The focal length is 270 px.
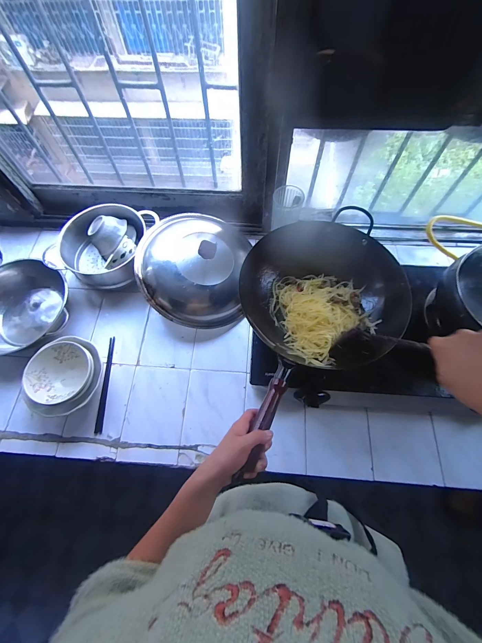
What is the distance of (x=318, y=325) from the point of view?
1.922ft

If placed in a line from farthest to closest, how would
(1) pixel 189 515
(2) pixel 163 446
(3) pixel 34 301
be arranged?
1. (3) pixel 34 301
2. (2) pixel 163 446
3. (1) pixel 189 515

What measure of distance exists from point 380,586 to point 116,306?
812 mm

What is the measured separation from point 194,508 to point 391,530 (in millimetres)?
1268

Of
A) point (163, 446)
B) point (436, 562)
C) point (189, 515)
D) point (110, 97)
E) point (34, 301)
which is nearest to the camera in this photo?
point (189, 515)

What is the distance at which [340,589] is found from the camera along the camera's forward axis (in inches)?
8.94

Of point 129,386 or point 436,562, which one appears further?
point 436,562

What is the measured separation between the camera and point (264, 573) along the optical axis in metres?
0.241

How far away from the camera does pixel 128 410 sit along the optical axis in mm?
671

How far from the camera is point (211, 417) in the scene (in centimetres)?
66.7

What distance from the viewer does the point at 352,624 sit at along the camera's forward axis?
20.3 cm

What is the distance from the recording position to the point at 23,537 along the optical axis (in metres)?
1.133

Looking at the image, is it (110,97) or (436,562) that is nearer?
(110,97)

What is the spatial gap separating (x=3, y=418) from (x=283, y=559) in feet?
2.464

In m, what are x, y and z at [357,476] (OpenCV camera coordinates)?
(0.261, 0.349, 0.607)

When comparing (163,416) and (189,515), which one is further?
(163,416)

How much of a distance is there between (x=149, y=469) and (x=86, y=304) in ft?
2.717

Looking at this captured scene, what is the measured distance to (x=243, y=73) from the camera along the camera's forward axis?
55.7cm

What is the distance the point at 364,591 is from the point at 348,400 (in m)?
0.465

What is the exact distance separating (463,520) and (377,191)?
1.346 metres

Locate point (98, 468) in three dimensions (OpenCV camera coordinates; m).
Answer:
(-0.627, 0.650, 1.192)

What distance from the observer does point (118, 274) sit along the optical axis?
0.757 meters

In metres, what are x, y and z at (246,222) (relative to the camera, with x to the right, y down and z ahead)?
(0.018, -0.325, 0.889)
